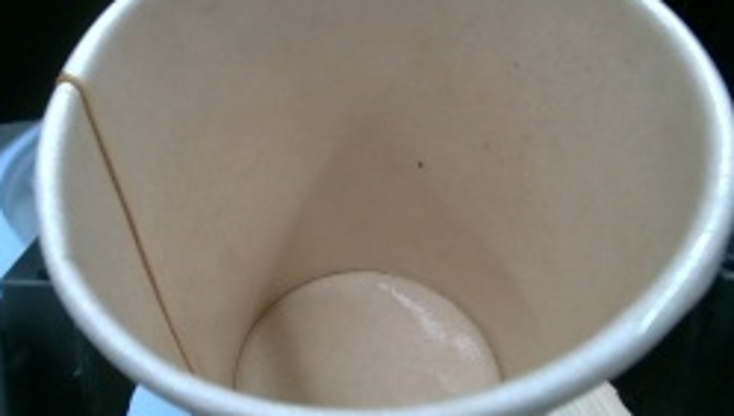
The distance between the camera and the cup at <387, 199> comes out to 14.9 centimeters.
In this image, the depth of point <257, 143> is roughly 11.9 centimeters.
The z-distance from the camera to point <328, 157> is 13.7 centimeters.
